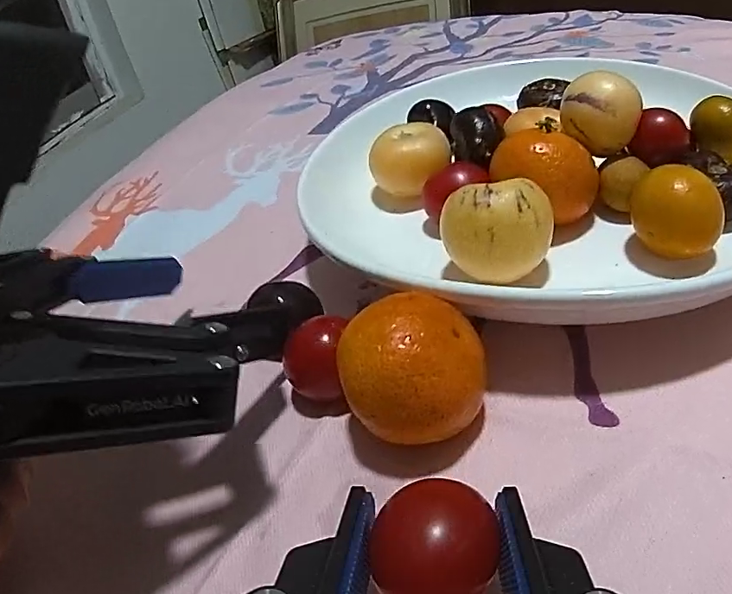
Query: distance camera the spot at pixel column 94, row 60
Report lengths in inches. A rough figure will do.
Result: The depth of the spot at pixel column 94, row 60 is 50 inches.
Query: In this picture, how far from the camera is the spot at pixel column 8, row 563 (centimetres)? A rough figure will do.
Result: In this image, the depth of the spot at pixel column 8, row 563 is roughly 17 centimetres.
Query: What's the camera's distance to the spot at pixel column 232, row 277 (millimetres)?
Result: The spot at pixel column 232, row 277 appears at a camera distance of 281 millimetres.
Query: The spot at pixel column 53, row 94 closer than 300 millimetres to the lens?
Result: yes
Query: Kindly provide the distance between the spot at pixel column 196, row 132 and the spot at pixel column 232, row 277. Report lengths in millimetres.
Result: distance from the spot at pixel column 196, row 132 to the spot at pixel column 232, row 277 is roughly 297 millimetres
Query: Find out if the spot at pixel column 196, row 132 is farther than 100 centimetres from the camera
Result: no
